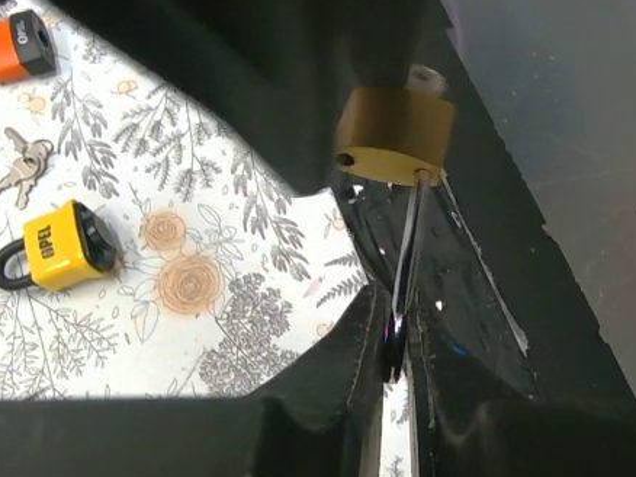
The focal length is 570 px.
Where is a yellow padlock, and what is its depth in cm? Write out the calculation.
Pixel: (68, 245)
Opposite edges: (34, 220), (66, 287)
Size in pixels = sqrt((66 - 34)**2 + (287 - 220)**2) = 74 px
Physical size ~ 4.6 cm
Depth = focal length * physical size / size in pixels = 570 * 4.6 / 74 = 35.4 cm
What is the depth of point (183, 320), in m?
0.36
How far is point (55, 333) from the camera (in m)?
0.35
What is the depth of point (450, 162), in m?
0.41
